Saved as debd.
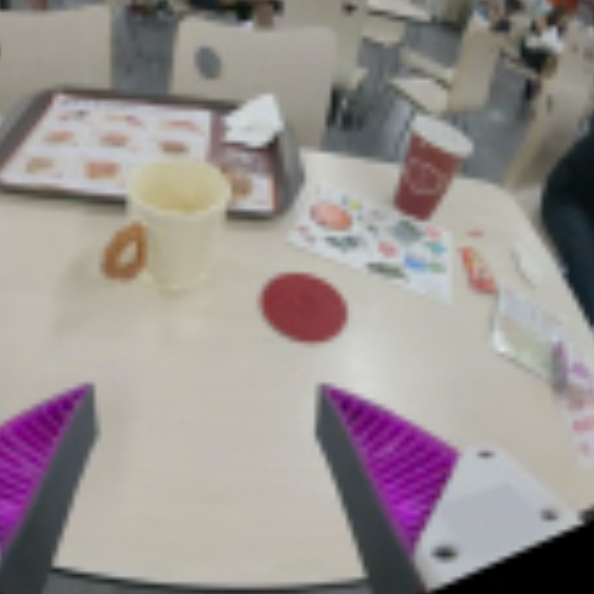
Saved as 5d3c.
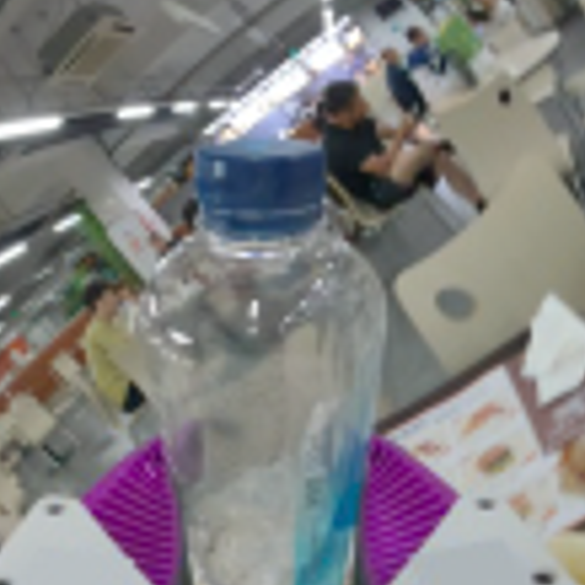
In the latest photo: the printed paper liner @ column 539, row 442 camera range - 40.5 centimeters
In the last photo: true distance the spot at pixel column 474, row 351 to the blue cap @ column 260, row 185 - 64.1 centimeters
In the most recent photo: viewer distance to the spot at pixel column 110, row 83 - 554.4 centimeters
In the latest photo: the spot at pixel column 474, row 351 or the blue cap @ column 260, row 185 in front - The blue cap @ column 260, row 185
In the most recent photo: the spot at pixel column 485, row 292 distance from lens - 65.4 centimeters
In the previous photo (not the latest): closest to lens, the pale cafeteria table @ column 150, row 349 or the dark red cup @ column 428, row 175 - The pale cafeteria table
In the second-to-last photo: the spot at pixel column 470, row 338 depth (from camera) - 49.9 centimeters
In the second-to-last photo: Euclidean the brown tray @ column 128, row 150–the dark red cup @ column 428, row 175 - 40.6 centimeters
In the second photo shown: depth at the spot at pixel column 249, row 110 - 728.2 centimeters
